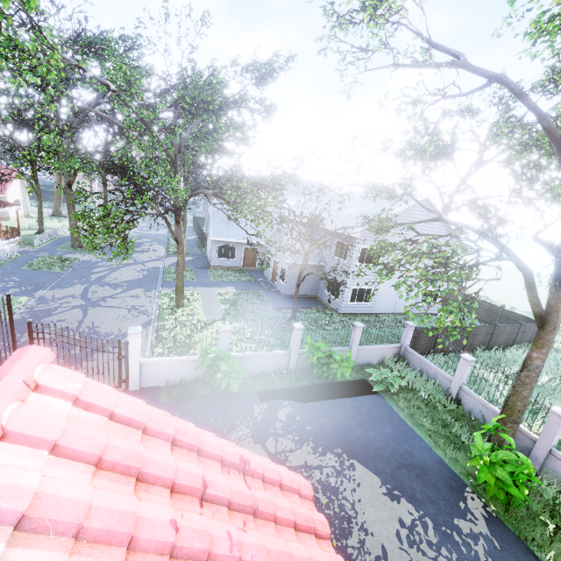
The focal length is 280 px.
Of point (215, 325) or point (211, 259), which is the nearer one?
point (215, 325)

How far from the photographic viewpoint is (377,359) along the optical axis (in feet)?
49.5

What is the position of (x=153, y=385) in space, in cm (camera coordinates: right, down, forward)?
(-506, 418, 1120)

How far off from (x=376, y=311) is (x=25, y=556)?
72.6ft

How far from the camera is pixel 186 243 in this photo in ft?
130

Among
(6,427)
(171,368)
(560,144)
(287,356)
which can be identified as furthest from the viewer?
(287,356)

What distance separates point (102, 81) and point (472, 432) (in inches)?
757

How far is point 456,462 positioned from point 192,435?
10609mm

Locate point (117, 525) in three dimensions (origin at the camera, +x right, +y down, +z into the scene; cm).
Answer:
(-123, 184, 211)

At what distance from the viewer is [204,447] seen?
3.54 m

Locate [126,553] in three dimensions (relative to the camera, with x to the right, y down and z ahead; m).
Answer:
(-1.14, 2.02, 2.08)

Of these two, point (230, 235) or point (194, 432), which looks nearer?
point (194, 432)

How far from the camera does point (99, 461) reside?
2.45 meters

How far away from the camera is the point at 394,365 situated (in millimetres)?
14914

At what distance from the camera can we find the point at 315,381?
42.6 ft

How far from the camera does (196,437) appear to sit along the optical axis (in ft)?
11.6

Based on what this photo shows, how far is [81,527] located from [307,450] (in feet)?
28.4

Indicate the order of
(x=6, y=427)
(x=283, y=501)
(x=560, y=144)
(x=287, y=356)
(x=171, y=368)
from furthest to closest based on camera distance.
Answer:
(x=287, y=356) > (x=171, y=368) > (x=560, y=144) > (x=283, y=501) > (x=6, y=427)

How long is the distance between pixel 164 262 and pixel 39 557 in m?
29.2

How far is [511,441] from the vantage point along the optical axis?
27.3 ft

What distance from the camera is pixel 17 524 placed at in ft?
5.80

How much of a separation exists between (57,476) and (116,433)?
68 cm

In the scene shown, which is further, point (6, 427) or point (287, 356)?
point (287, 356)
